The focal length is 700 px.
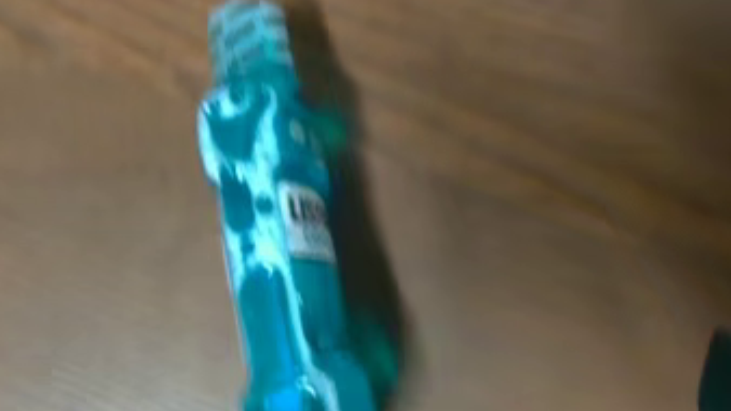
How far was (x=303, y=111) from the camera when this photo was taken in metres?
0.247

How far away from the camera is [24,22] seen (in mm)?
306

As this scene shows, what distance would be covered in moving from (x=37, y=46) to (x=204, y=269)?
0.423ft

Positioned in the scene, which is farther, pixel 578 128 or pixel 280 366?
pixel 578 128

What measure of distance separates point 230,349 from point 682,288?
17.7cm

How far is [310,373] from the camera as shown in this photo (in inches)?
8.34

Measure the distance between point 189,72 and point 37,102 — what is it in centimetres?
6.9

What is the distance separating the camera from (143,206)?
0.289 meters

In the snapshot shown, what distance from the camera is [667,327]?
10.92 inches

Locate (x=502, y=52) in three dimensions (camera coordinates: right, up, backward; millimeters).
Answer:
(58, 65, -300)

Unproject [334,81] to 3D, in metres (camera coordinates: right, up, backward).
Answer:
(-0.014, 0.054, -0.299)

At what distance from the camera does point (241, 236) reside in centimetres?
22.5

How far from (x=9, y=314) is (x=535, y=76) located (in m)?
0.239

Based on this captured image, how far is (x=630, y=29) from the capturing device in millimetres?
301

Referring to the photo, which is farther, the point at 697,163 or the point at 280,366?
the point at 697,163

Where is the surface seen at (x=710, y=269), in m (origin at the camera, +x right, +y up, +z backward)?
(0.133, -0.024, -0.282)

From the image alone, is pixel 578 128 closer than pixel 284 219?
No

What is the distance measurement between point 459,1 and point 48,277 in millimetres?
210

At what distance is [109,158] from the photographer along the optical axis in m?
0.293

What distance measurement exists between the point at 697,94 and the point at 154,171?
0.750 ft

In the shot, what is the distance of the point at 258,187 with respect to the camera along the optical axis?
0.741 ft
